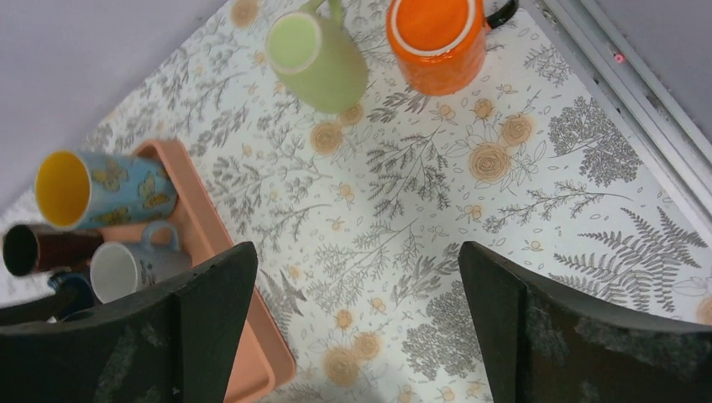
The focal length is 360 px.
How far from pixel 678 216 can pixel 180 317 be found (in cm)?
40.2

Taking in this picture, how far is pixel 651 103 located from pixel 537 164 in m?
0.116

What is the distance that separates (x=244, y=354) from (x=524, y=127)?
40.6cm

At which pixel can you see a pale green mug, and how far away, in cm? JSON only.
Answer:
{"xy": [318, 57], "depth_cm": 31.9}

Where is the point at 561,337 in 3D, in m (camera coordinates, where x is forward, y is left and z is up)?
(0.076, -0.043, -0.028)

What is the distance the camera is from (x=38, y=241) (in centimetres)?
41.8

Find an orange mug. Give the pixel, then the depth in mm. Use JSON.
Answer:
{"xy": [437, 33], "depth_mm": 303}

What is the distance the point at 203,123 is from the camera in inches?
18.77

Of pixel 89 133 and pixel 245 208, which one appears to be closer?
pixel 245 208

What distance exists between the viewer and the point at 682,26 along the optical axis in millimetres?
304

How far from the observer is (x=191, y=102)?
48.4 cm

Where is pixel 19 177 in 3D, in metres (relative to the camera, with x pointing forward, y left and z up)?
(0.559, 0.529, 0.044)

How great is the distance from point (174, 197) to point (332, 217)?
0.678ft

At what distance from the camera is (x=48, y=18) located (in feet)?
1.240

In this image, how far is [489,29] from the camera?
354 mm

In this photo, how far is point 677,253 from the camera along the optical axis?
32.0 centimetres

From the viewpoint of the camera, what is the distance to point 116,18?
41.8 centimetres

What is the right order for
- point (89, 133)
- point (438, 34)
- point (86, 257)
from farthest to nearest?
point (89, 133) → point (86, 257) → point (438, 34)

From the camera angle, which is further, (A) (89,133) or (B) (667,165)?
(A) (89,133)
